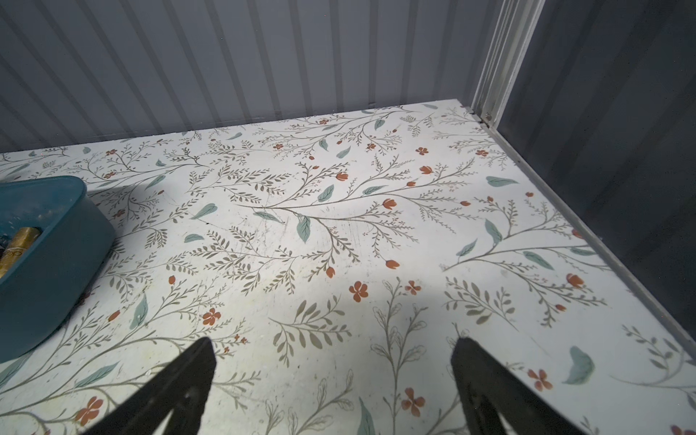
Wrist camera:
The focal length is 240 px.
the dark teal plastic storage box near column 47, row 269 approach depth from the fingertips: 9.4 centimeters
sideways move to the dark teal plastic storage box near column 47, row 269: left: 23.8 centimeters
